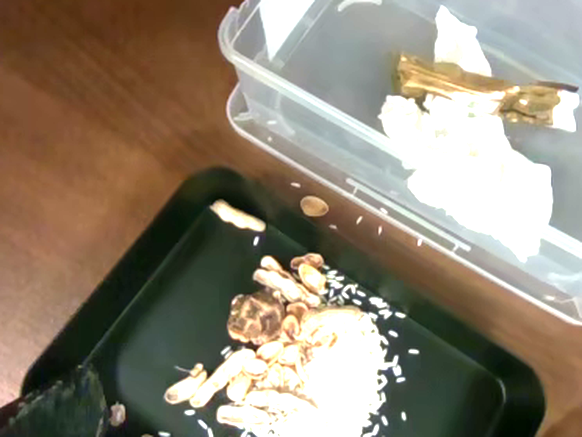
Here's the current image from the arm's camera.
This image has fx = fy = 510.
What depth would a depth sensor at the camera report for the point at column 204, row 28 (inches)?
16.5 inches
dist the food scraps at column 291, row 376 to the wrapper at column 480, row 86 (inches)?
9.4 inches
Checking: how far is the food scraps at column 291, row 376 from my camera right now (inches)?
13.1 inches
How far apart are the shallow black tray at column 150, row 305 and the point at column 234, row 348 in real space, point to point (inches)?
2.4 inches
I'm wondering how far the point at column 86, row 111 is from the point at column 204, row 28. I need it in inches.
4.4 inches
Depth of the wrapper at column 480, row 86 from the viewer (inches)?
13.8 inches
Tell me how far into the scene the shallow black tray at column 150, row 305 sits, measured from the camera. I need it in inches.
13.8 inches
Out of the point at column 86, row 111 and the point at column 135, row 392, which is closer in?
the point at column 135, row 392
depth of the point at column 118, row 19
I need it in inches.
16.6 inches
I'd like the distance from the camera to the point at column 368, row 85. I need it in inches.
15.8 inches
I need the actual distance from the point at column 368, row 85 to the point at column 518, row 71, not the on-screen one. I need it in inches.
5.1 inches
